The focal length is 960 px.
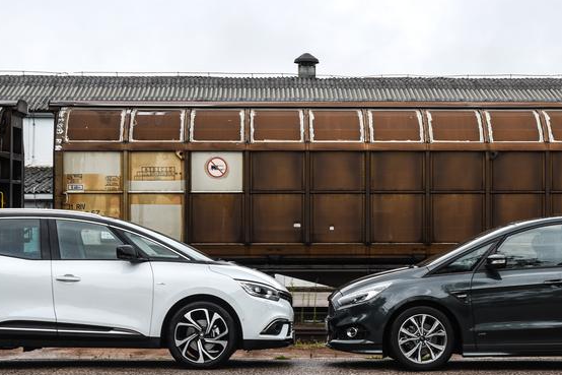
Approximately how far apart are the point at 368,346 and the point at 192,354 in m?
1.77

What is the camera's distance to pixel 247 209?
46.4ft

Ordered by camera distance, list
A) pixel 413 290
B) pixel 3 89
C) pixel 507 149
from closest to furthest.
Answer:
pixel 413 290
pixel 507 149
pixel 3 89

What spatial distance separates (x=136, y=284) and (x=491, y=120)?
692 centimetres

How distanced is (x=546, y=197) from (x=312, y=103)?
3.79m

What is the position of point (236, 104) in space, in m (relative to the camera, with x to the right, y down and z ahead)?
(-0.67, -1.27, 14.61)

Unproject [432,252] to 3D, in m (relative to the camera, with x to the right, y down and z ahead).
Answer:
(2.25, 0.96, 14.13)

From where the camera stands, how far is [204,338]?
31.7 feet

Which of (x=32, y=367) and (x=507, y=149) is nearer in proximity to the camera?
(x=32, y=367)

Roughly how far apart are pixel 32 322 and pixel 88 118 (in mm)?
5362

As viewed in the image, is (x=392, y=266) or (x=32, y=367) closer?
(x=32, y=367)

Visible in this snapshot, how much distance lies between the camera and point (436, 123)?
47.1 feet

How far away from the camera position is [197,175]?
14213 millimetres

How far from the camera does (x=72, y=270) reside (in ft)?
31.8

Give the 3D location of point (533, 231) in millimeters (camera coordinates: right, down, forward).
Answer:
(2592, 449, 9762)

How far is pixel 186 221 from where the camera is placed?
46.4 ft

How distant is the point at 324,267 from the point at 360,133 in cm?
207

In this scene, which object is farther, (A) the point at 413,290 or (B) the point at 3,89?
(B) the point at 3,89

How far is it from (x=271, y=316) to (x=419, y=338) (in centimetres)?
150

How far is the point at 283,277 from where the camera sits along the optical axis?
14.5 meters

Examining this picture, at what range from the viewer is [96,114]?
47.4 feet

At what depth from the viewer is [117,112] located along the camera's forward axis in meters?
14.5

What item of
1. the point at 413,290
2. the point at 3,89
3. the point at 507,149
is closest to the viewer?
the point at 413,290
